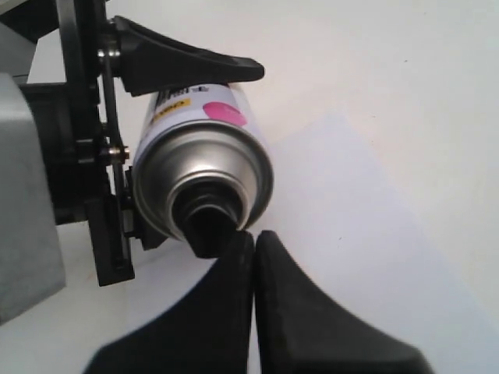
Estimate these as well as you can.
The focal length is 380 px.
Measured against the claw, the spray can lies left.
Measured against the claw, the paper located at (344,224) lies right.
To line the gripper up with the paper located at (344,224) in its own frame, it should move 2.7in right and 2.2in down.
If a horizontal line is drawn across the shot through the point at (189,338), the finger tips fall above it.
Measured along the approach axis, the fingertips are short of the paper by 5.5in.
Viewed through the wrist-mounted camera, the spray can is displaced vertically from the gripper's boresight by 0.8in up.
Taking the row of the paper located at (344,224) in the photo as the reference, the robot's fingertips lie below it.
